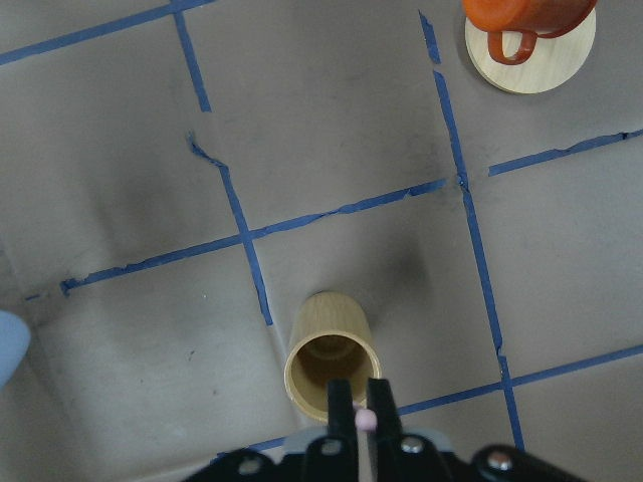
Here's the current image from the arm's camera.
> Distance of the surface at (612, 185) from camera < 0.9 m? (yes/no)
Yes
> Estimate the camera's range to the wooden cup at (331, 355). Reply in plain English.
0.505 m from the camera.
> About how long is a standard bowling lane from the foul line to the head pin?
It is about 18 metres, or 60 feet, long.
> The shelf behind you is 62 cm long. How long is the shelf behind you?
62 cm
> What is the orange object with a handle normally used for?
Holding drinks
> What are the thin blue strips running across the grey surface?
They are strips of blue tape.
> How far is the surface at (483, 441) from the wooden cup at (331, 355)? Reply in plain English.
Roughly 0.207 m in a straight line.
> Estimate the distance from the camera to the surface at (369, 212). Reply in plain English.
Roughly 0.491 m from the viewpoint.
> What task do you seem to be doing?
Putting a small pink object into a cup
